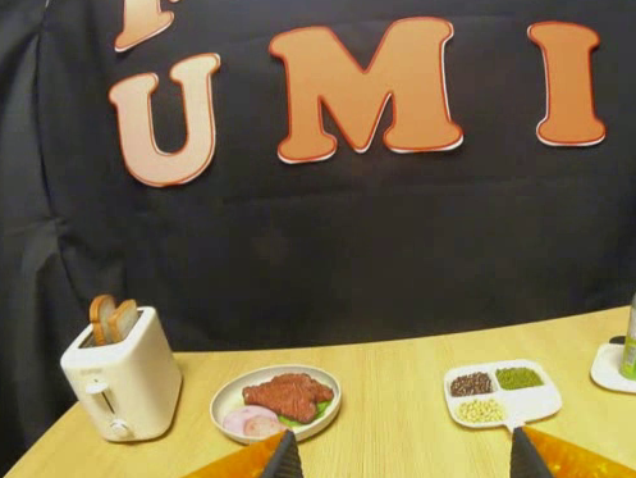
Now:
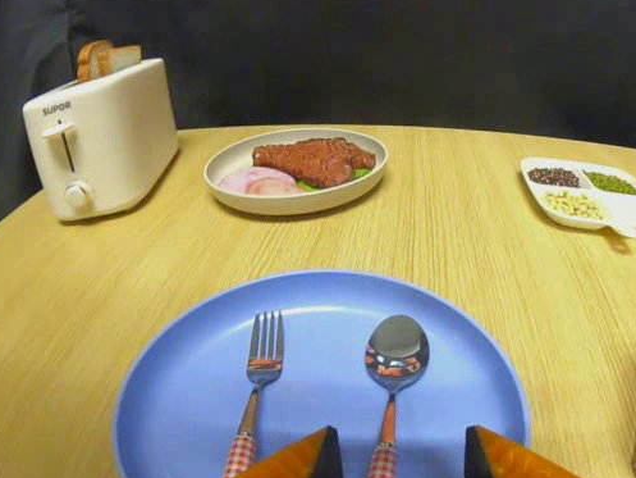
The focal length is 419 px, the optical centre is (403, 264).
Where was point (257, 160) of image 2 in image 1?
[247, 399]
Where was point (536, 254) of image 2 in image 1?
[449, 456]
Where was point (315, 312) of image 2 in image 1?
out of view
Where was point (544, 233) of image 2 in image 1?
[457, 438]
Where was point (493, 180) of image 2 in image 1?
[422, 396]
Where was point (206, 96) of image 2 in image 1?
[191, 310]
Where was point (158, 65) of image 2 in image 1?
[152, 317]
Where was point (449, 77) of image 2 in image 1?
[388, 286]
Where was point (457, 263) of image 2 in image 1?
[392, 472]
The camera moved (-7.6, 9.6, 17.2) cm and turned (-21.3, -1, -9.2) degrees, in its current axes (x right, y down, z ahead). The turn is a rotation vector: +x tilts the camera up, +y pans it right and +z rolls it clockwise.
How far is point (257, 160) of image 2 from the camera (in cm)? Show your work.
Same point in image 1: (247, 399)
Lens distortion: too large to triangulate
Estimated depth ≈ 44.0 cm
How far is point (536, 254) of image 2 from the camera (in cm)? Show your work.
Same point in image 1: (449, 456)
Lens distortion: too large to triangulate
Estimated depth ≈ 33.2 cm
